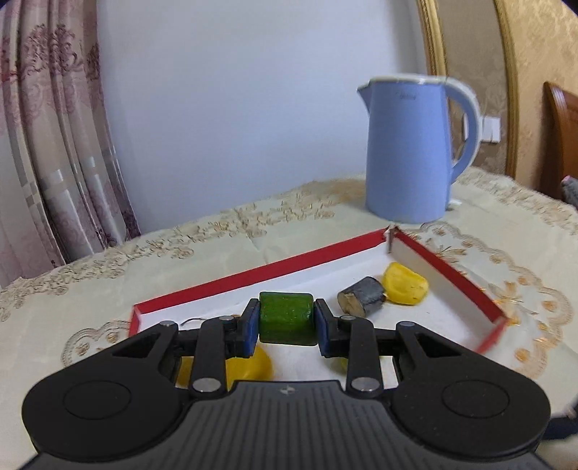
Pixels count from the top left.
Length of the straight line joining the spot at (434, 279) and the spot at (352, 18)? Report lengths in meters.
Estimated: 0.955 meters.

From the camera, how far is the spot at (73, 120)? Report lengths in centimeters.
I'd say 65.6 centimeters.

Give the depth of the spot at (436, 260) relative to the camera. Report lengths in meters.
0.257 meters from the camera.

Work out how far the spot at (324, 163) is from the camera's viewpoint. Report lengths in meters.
Looks like 1.058 meters.

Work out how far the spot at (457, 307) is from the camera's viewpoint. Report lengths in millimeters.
228 millimeters or so.

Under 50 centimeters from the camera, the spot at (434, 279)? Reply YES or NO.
YES

